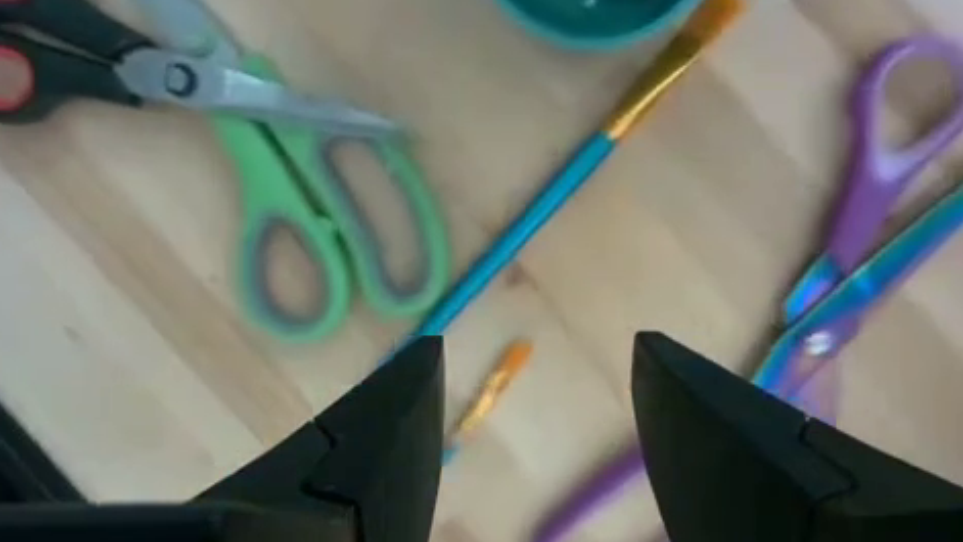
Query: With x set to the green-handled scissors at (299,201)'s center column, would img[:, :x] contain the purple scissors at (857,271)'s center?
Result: no
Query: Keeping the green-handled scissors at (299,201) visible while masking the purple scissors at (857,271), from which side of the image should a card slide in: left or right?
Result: right
